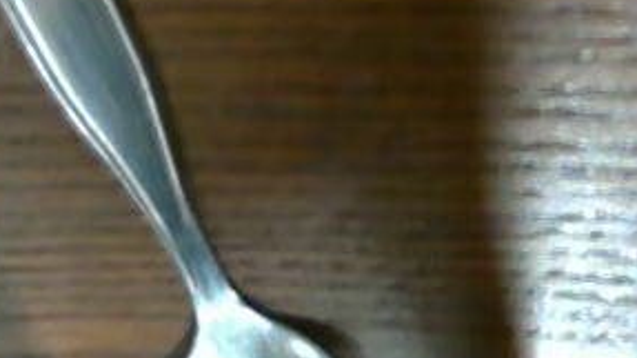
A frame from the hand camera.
Q: At what distance from the camera does the spot at pixel (x=176, y=199) appear? (in centimeters)
A: 8 cm
Q: Is the spot at pixel (x=29, y=341) nearer than 5.3 cm to the camera or not?
A: nope
Q: Give me the depth of the spot at pixel (x=562, y=67). (in centimeters)
A: 7 cm
Q: Estimate the camera's range to the spot at pixel (x=223, y=185). (in centimeters)
A: 8 cm
Q: The spot at pixel (x=96, y=136) and the spot at pixel (x=176, y=199): distance? (in centimeters)
A: 1 cm
Q: Range to the spot at pixel (x=96, y=136)? (in centimeters)
A: 7 cm
